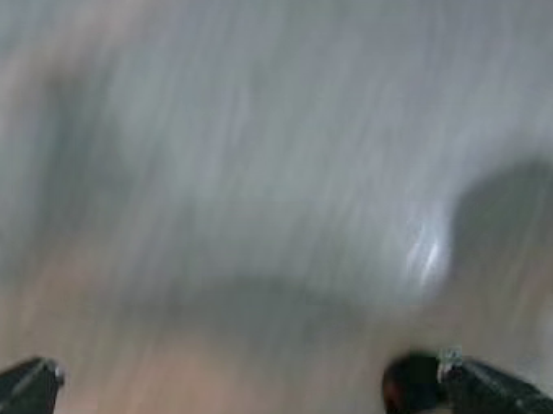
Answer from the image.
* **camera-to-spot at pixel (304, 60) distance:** 643 millimetres
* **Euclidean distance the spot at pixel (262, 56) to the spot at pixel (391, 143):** 146 millimetres
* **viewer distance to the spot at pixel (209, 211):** 646 millimetres
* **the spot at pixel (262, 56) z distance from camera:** 645 millimetres
